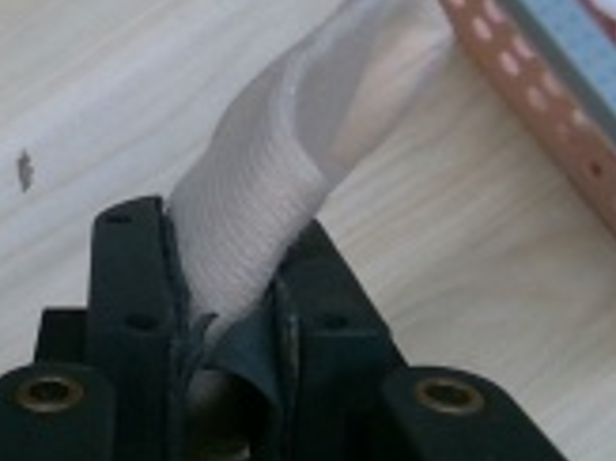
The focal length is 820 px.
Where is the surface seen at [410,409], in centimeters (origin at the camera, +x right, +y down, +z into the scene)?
(0.8, 1.6, 7.5)

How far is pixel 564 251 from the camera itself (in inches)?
12.11

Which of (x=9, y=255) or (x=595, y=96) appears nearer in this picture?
(x=595, y=96)

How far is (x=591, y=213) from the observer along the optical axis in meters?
0.31

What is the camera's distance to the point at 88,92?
305 millimetres

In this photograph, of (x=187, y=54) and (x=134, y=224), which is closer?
(x=134, y=224)

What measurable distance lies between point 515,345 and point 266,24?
14.6 centimetres

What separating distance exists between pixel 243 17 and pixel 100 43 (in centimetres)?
5.6

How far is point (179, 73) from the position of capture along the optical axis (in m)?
0.31

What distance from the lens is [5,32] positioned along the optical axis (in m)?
0.31

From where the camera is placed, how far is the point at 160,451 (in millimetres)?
81

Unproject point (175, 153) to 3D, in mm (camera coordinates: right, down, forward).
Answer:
(-50, -29, 304)

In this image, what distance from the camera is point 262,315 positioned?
0.10 metres

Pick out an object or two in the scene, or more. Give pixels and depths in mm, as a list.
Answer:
- sock (273, 187): 99 mm

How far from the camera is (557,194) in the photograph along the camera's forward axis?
31.1 cm

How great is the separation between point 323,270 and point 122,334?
0.094ft

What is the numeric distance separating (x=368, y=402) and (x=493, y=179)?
0.772 feet

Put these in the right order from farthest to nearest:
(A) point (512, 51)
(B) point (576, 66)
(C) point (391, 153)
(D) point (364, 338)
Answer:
(C) point (391, 153)
(A) point (512, 51)
(B) point (576, 66)
(D) point (364, 338)
